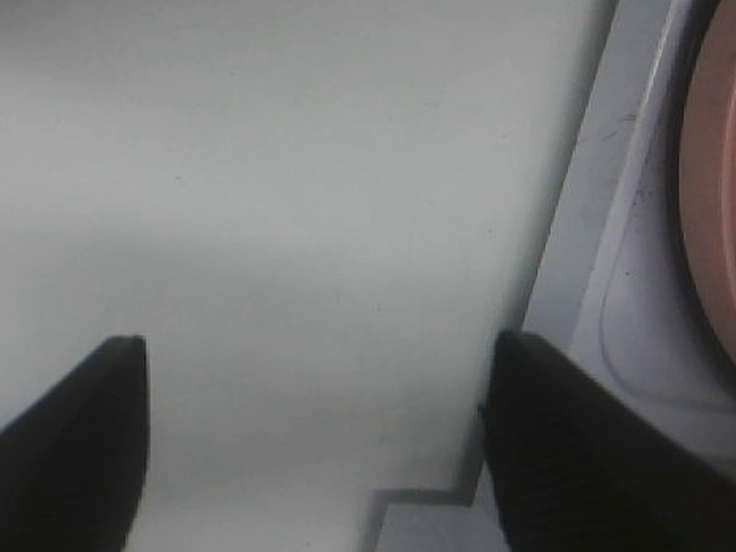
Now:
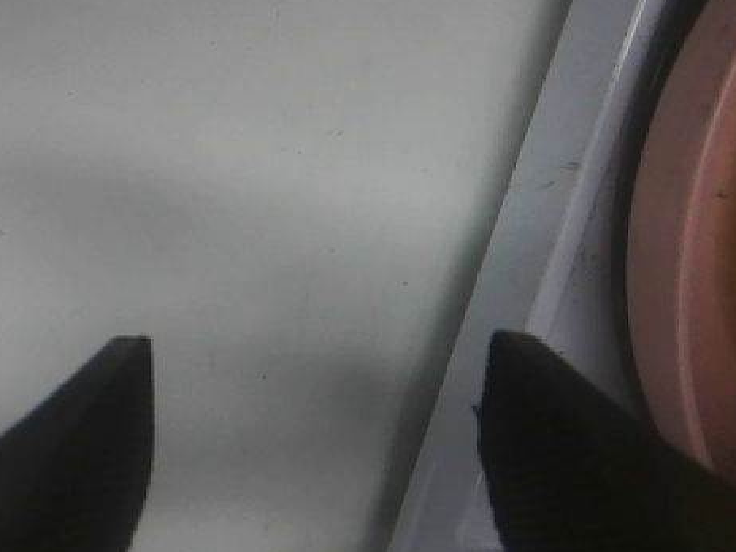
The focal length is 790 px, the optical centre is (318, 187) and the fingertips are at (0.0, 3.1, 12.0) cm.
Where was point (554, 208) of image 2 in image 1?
[616, 152]
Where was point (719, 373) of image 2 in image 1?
out of view
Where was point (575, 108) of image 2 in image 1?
[629, 72]
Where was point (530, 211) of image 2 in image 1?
[597, 158]
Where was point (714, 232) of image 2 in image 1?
out of view
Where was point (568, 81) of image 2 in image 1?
[624, 50]
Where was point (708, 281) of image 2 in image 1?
out of view
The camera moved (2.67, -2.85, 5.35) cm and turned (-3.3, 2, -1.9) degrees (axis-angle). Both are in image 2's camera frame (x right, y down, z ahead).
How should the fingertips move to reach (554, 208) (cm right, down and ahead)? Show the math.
Same point in image 1: (616, 152)
Lens distortion: small
Corrected for the turn = (616, 152) rotated by (3.3, -2, 1.9) degrees = (588, 116)
Shift in y = 116 - 208 = -92 px
Pixels from centre = 116 - 187 = -71 px
Depth = (focal length · move down - pixels from centre · move ahead) / shift = (790 · (-2.85) - (-71) · 5.35) / (-92) = (-2251.5 - (-379.85)) / (-92) = -1871.65 / (-92) = 20.3 cm
Right of the camera = (x - centre x) · depth / focal length = (554 - 318) · 20.3 / 790 = 6.1 cm
Down from the camera = (y - centre y) · depth / focal length = (208 - 187) · 20.3 / 790 = 0.5 cm
From the fingertips = (right, down, depth) - fingertips = (6.1, 0.5, 20.3) - (0.0, 3.1, 12.0) = (6.1, -2.6, 8.3) cm
Between the fingers? no
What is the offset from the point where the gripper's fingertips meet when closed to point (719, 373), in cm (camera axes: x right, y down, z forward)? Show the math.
Same point in image 1: out of view, so can't triangulate
Depth ≈ 21.4 cm
Right of the camera ≈ 10.7 cm
Down from the camera ≈ 5.0 cm
From the fingertips = (right, down, depth) - fingertips = (10.7, 5.0, 21.4) - (0.0, 3.1, 12.0) = (10.7, 1.9, 9.4) cm
Between the fingers? no
